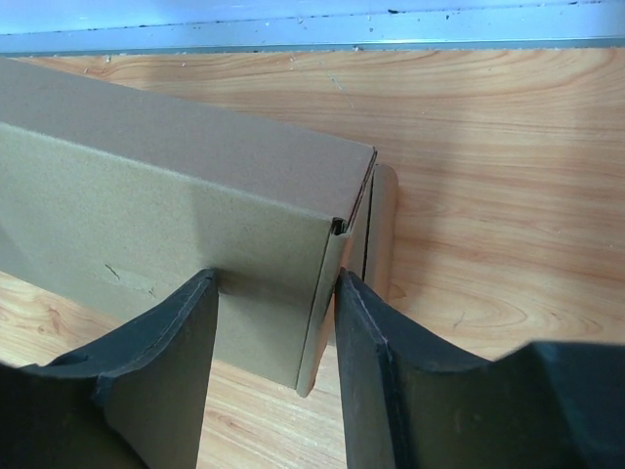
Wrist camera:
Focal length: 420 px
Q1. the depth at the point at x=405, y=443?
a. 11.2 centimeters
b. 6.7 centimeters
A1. b.

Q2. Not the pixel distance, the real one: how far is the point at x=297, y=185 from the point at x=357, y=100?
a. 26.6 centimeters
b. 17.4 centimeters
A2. b.

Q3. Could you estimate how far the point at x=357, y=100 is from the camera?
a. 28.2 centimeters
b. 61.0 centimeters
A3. a.

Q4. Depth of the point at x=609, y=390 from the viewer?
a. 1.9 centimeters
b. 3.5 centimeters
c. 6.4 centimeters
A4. b.

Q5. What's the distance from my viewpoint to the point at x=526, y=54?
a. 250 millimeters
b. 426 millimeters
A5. a.

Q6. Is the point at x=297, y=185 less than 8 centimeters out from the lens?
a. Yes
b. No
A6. b.

